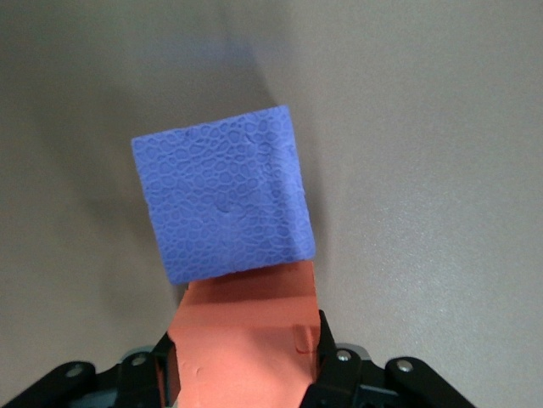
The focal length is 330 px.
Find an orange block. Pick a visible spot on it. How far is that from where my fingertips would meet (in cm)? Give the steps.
Where the fingertips would meet: at (251, 325), depth ≈ 16.4 cm
Orange block: at (243, 331), depth ≈ 12.2 cm
Forward = object depth − fingertip depth = 12.2 − 16.4 = -4.2 cm
Right of the fingertips ≈ 0.0 cm
Down from the fingertips ≈ -1.3 cm
Distance = √(forward² + right² + down²) = √((-4.2)² + 0.0² + (-1.3)²) = 4.4 cm
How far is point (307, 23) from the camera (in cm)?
16.4
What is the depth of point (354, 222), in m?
0.182
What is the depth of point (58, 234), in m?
0.201
